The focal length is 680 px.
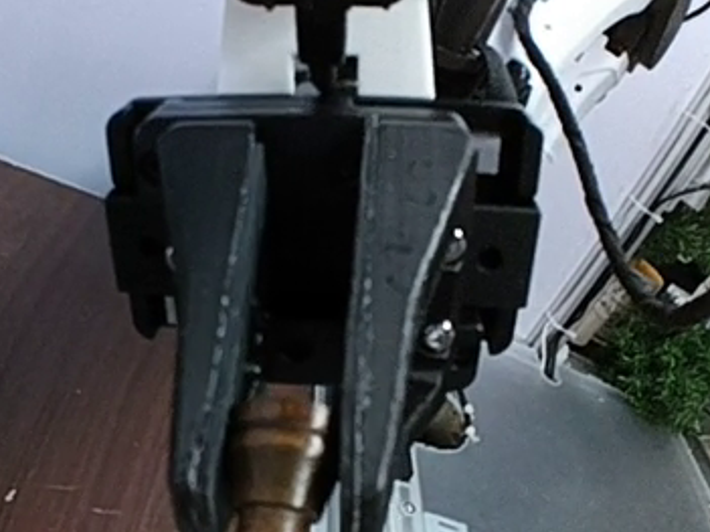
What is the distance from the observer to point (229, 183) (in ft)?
0.397

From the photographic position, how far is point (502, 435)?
615mm

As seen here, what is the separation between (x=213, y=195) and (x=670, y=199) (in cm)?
74.0

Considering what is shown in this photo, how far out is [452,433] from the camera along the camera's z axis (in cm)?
56.8

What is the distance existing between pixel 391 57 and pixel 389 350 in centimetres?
8.2

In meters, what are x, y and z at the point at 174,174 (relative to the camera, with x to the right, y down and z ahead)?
(-0.033, -0.017, 0.124)

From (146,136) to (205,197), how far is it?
0.030 metres

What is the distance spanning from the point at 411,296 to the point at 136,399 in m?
0.378

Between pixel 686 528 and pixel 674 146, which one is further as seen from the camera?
pixel 674 146

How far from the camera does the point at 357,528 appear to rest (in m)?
0.086

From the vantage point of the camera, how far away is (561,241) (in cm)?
75.9

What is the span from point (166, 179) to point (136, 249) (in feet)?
0.136

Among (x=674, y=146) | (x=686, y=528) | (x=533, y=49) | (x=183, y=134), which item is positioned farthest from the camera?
(x=674, y=146)

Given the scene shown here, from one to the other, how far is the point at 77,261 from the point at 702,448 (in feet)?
2.626

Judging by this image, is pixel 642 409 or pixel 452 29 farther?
pixel 642 409

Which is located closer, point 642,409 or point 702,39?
point 702,39

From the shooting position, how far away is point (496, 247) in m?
0.158

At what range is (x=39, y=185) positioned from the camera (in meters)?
0.603

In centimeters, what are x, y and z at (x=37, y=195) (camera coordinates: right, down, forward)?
(-29.3, -7.1, 58.6)

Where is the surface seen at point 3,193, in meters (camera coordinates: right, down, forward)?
(-0.318, -0.073, 0.564)

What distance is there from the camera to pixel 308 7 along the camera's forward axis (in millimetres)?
125

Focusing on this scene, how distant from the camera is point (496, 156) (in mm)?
155

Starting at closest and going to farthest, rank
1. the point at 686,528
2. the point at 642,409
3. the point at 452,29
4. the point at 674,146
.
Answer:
1. the point at 452,29
2. the point at 686,528
3. the point at 674,146
4. the point at 642,409
